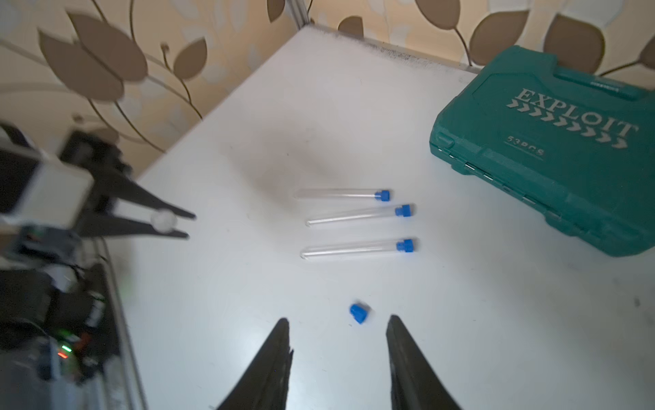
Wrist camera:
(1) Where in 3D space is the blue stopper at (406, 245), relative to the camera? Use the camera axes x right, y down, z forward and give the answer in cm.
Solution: (10.1, 5.7, 31.4)
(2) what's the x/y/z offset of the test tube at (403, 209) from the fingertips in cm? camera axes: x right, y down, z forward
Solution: (10.4, -3.8, 24.3)
